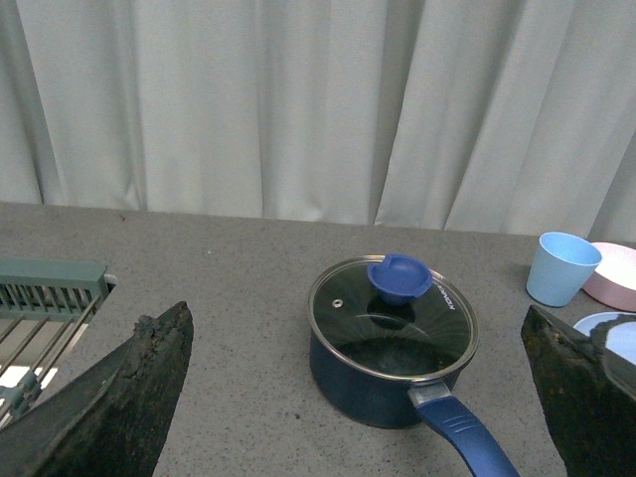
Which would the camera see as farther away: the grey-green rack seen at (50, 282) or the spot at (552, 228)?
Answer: The spot at (552, 228)
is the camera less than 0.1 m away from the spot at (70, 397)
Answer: Yes
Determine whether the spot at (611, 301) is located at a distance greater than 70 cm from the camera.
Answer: No
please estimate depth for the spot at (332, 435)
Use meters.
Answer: About 0.377 m
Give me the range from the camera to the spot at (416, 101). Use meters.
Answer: About 0.572 m
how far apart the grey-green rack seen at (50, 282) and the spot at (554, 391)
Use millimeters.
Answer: About 631 mm
